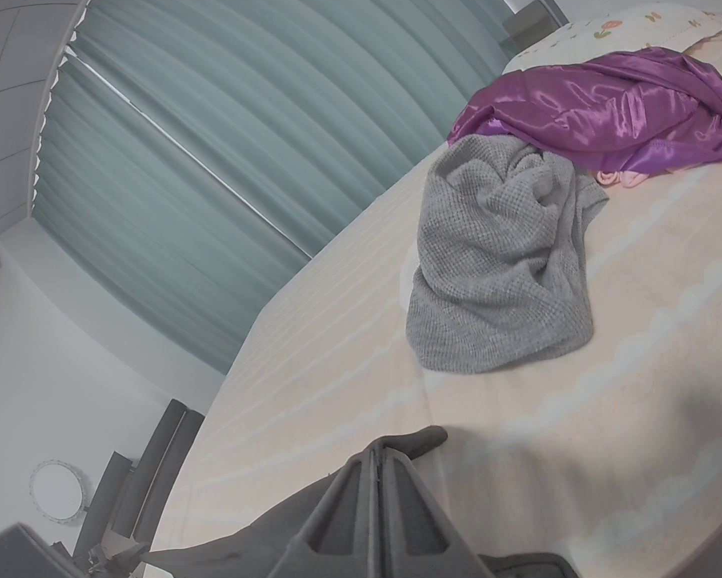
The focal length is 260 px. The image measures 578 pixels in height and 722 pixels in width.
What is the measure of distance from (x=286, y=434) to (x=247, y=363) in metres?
0.598

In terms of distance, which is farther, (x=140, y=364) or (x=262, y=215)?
(x=140, y=364)

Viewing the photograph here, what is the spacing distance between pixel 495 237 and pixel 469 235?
18 mm

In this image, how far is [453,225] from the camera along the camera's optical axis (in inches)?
6.74

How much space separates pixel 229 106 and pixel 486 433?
5.338 ft

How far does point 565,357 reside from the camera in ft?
0.439

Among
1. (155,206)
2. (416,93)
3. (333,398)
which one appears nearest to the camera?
(333,398)

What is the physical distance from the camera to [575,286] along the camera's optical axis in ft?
0.446

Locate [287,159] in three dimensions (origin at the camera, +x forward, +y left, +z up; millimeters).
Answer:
(1277, 387, 684)

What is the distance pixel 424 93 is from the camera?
3.492ft

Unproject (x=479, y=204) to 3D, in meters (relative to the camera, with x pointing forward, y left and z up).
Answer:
(0.170, -0.083, 0.061)

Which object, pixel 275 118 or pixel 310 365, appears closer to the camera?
pixel 310 365

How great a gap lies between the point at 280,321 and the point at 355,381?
0.631 m

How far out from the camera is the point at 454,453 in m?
0.146

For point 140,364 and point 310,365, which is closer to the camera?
point 310,365

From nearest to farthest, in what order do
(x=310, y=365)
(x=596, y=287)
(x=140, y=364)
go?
(x=596, y=287), (x=310, y=365), (x=140, y=364)

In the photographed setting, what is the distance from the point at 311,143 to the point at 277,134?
0.185 m

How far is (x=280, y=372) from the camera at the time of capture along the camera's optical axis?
506 mm

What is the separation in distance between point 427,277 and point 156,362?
8.644 ft

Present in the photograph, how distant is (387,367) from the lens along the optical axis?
0.874ft

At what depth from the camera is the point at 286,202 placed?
1.405m

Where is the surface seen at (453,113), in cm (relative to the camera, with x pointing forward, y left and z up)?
(109.8, -43.5, 86.4)

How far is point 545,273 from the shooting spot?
0.464 ft
